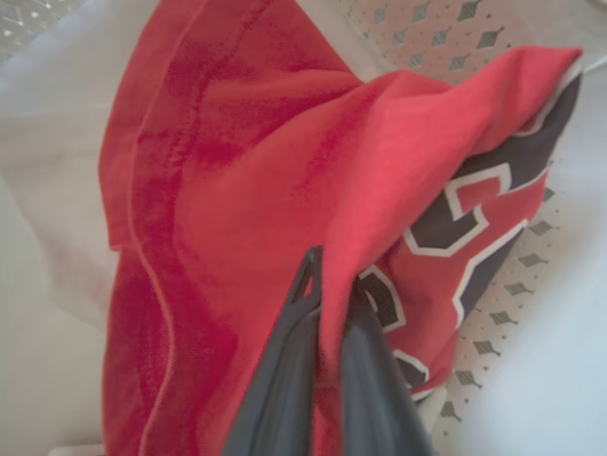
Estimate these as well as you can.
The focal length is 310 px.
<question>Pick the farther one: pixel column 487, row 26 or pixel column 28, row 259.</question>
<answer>pixel column 28, row 259</answer>
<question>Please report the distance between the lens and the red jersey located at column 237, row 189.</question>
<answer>124 mm</answer>
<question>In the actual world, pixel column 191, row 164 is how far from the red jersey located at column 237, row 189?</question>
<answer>23 mm</answer>
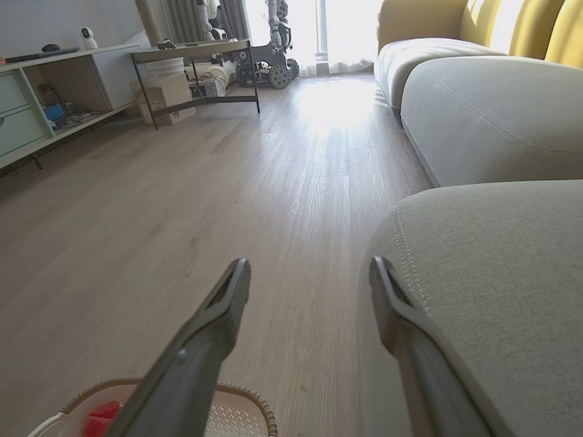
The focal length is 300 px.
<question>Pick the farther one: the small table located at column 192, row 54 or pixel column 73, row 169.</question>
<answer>the small table located at column 192, row 54</answer>
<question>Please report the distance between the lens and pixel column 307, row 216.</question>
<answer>1040 mm</answer>
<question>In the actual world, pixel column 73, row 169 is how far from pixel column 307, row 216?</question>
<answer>1465 mm</answer>
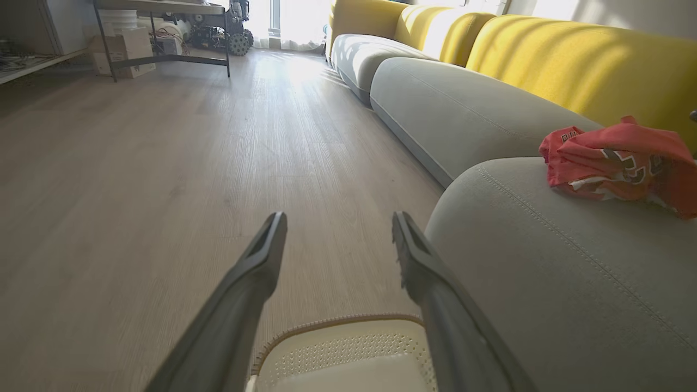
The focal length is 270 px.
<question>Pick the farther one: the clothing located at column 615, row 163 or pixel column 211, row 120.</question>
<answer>pixel column 211, row 120</answer>
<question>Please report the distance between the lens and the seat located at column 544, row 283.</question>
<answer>392 mm</answer>
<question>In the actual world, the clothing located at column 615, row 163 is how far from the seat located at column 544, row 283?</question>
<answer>212 mm</answer>
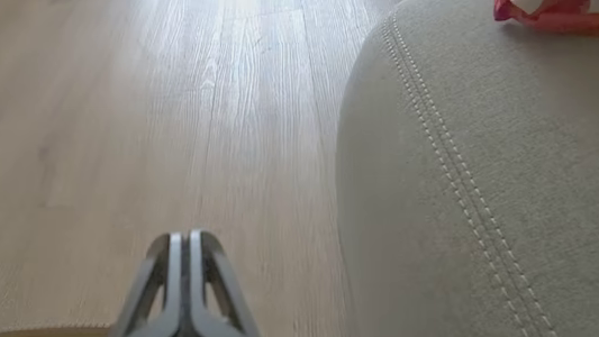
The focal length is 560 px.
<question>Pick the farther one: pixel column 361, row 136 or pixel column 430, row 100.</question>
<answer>pixel column 361, row 136</answer>
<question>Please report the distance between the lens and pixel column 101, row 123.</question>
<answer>1038 mm</answer>
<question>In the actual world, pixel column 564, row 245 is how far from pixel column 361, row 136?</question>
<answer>195 mm</answer>
